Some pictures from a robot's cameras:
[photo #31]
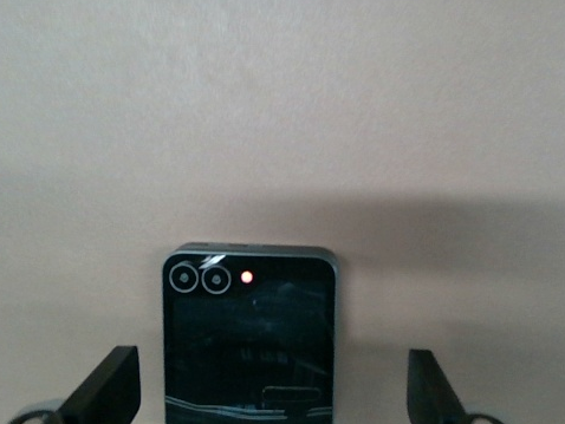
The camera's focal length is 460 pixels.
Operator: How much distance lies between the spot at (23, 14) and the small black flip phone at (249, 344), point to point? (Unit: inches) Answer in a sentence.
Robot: That's roughly 6.6 in.
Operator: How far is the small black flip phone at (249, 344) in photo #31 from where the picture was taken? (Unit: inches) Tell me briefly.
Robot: Estimated at 7.5 in.
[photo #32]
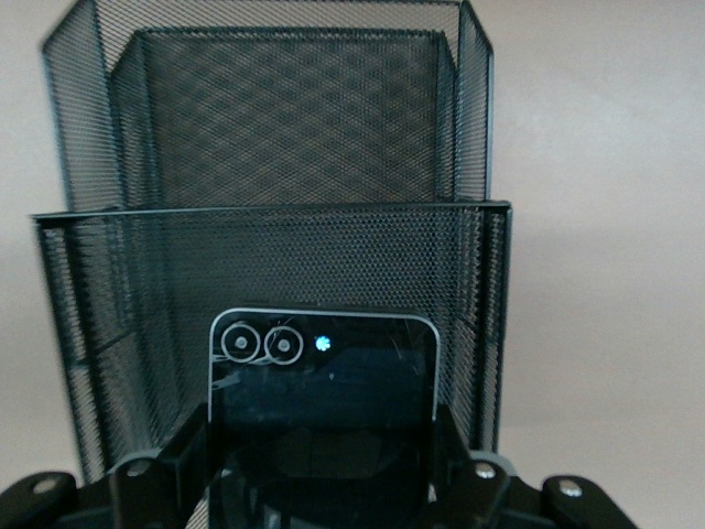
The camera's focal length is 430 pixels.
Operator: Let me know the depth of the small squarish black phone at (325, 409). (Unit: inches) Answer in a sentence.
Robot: The camera is 5.3 in from the small squarish black phone at (325, 409).
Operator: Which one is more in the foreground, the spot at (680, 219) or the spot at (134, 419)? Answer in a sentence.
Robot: The spot at (134, 419) is closer.
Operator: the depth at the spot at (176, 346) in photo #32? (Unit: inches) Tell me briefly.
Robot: About 14.9 in.
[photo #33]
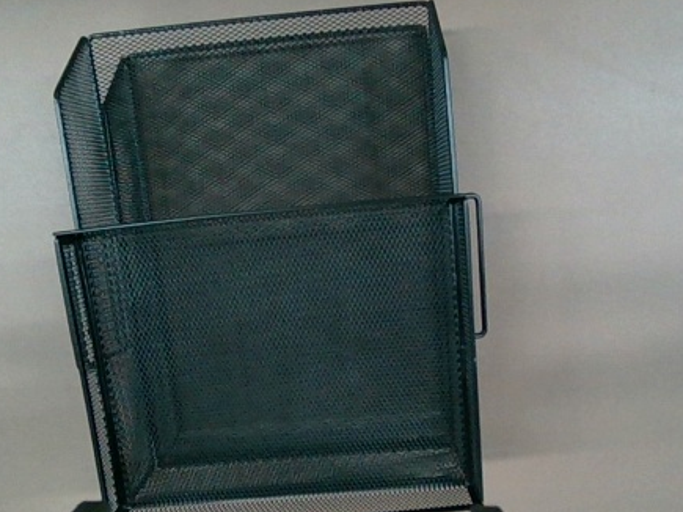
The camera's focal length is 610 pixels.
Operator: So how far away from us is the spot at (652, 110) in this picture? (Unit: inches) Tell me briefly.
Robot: About 19.5 in.
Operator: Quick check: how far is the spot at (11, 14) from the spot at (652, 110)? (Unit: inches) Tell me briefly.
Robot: Best guess: 20.5 in.
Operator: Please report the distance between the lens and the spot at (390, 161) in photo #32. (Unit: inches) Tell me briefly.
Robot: 14.5 in, roughly.
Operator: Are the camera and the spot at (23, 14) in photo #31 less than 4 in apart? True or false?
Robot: False.
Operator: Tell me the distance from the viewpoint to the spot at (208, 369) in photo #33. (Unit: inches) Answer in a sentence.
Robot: It's roughly 20.3 in from the lens.
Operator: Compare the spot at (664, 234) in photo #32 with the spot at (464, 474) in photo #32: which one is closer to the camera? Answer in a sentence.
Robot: The spot at (464, 474) in photo #32 is closer to the camera.
